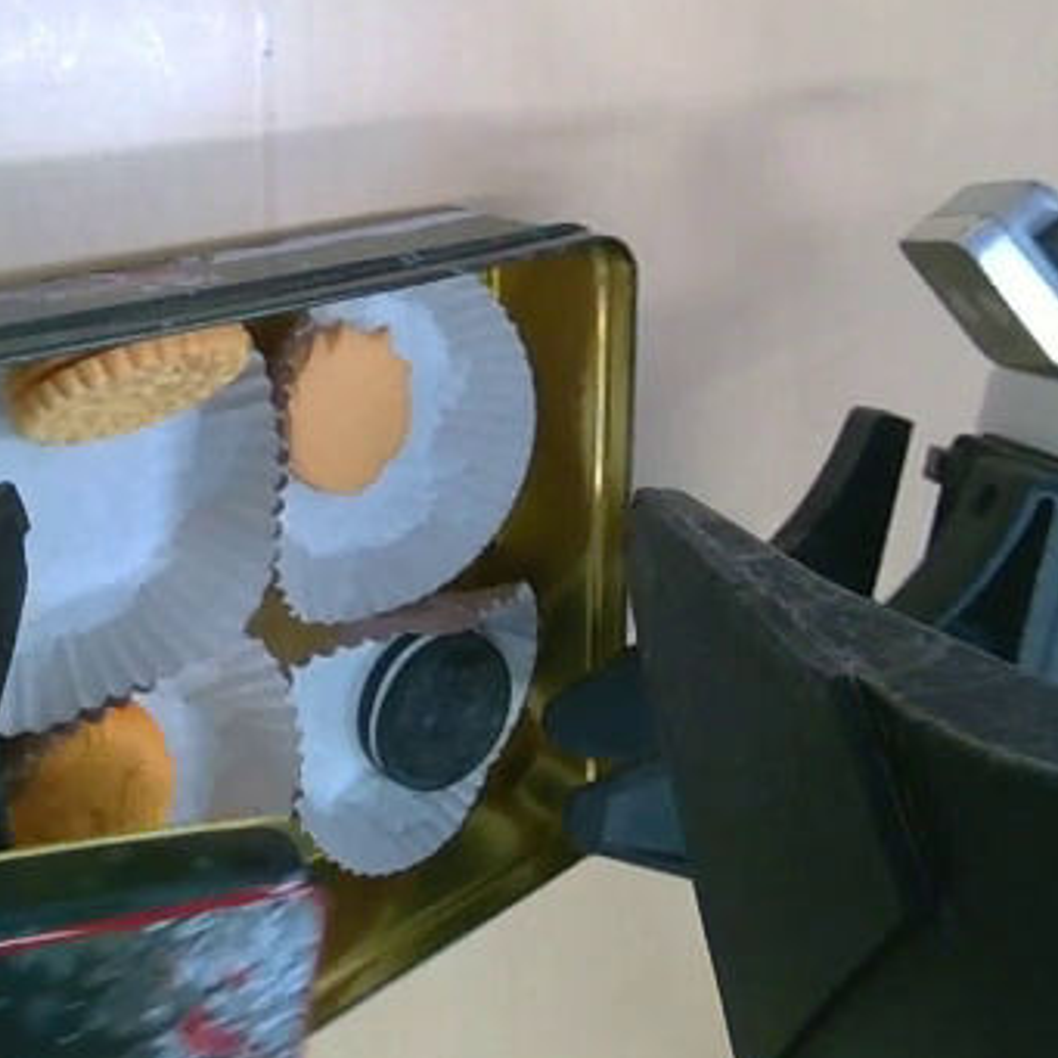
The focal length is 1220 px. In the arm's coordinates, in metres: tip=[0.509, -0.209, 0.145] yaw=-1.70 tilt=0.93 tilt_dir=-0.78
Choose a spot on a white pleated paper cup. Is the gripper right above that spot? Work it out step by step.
White pleated paper cup: pixel (367, 553)
Going straight down, the gripper lands at: (25, 391)
Gap right in the picture ≈ 0.091 m
Gap up in the picture ≈ -0.056 m
Picture right, in the arm's axes = (cos(yaw), sin(yaw)) = (cos(-1.70), sin(-1.70)) = (-0.129, -0.992)
Picture up, in the arm's axes = (-sin(yaw), cos(yaw)) = (0.992, -0.129)
Move = gap right × picture right + gap up × picture up = 0.091 × (-0.129, -0.992) + (-0.056) × (0.992, -0.129) = (-0.067, -0.083) m
Goal = tip + move = (0.509, -0.209) + (-0.067, -0.083) = (0.442, -0.292) m
Length of the move = √((-0.067)² + (-0.083)²) = 0.107 m
Lined up (within 0.02 m)? 0.107 ≥ 0.02, so no
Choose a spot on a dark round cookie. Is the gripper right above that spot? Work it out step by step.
Dark round cookie: pixel (442, 687)
Going straight down, the gripper lands at: (25, 391)
Gap right in the picture ≈ 0.111 m
Gap up in the picture ≈ -0.095 m
Picture right, in the arm's axes = (cos(yaw), sin(yaw)) = (cos(-1.70), sin(-1.70)) = (-0.129, -0.992)
Picture up, in the arm's axes = (-sin(yaw), cos(yaw)) = (0.992, -0.129)
Move = gap right × picture right + gap up × picture up = 0.111 × (-0.129, -0.992) + (-0.095) × (0.992, -0.129) = (-0.109, -0.098) m
Goal = tip + move = (0.509, -0.209) + (-0.109, -0.098) = (0.400, -0.307) m
Length of the move = √((-0.109)² + (-0.098)²) = 0.147 m
Lined up (within 0.02 m)? 0.147 ≥ 0.02, so no
